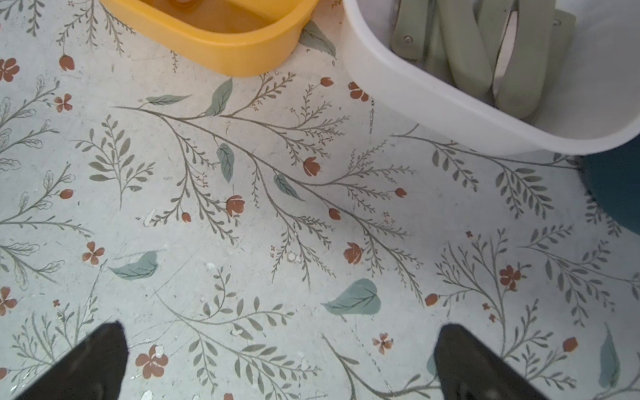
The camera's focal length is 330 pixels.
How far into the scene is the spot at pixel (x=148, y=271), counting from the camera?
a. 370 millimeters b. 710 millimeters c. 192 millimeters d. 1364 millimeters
c

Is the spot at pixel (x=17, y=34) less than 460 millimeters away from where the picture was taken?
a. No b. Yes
b

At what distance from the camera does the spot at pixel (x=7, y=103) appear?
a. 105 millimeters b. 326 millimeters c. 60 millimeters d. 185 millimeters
d

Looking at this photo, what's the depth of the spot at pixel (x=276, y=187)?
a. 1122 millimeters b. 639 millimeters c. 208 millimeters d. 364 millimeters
c

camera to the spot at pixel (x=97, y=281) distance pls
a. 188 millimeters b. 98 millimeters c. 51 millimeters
a

